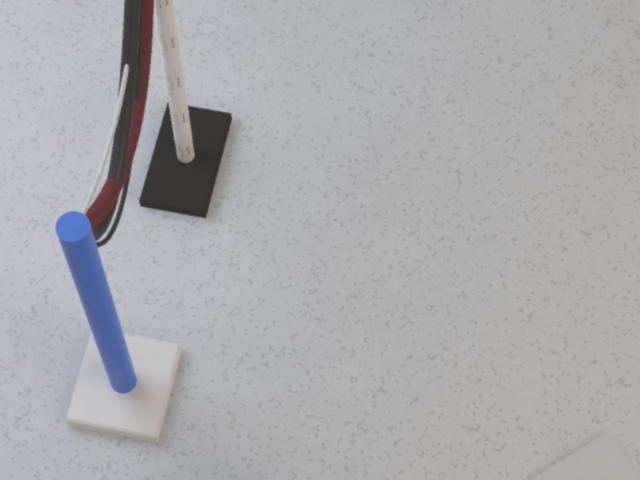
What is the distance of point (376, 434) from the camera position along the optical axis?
3.698 feet

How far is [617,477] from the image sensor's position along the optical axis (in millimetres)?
1110

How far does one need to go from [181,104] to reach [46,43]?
22.6 cm

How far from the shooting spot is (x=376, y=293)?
3.882ft

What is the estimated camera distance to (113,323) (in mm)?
1001

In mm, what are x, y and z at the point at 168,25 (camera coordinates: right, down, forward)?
(-115, -162, 1032)

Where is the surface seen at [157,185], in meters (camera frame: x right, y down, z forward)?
(-0.144, -0.048, 1.210)

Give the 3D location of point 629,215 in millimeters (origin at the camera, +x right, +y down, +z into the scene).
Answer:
(277, -22, 1221)

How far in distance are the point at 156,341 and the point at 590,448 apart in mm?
371

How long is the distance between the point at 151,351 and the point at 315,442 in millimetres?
157

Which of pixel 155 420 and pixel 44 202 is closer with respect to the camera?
pixel 155 420

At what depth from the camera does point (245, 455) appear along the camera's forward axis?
3.667 feet

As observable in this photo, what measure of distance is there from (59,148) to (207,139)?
5.37 inches

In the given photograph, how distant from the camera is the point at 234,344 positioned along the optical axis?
1161mm

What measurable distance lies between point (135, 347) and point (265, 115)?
25.9cm

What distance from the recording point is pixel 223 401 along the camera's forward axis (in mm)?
1138

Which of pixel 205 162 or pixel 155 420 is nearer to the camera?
pixel 155 420

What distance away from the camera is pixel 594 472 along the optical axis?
111.2 centimetres

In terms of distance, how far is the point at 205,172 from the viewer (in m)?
1.217

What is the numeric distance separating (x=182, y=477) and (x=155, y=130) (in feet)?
1.081
